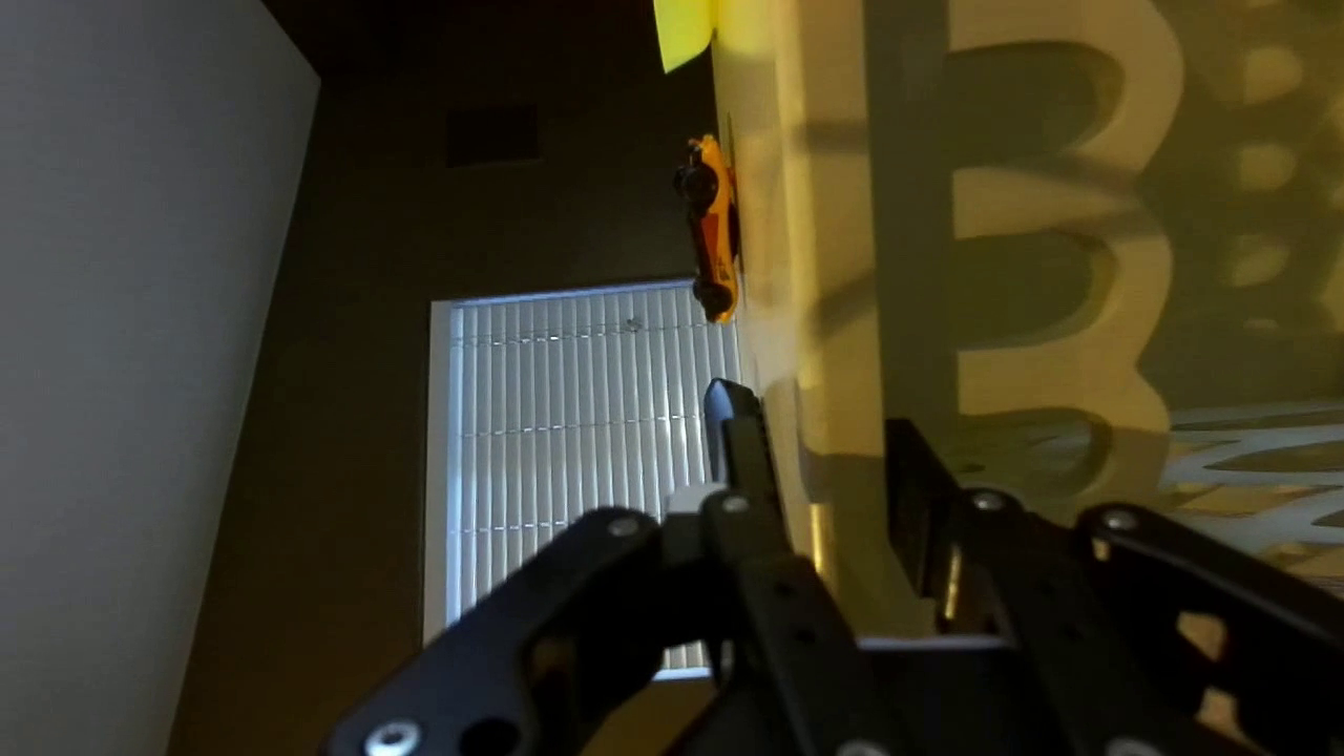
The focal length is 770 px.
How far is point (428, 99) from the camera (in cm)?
257.2
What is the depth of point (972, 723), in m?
0.08
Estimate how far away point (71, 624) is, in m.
1.70
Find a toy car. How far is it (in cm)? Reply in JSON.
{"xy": [701, 182], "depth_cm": 28.8}
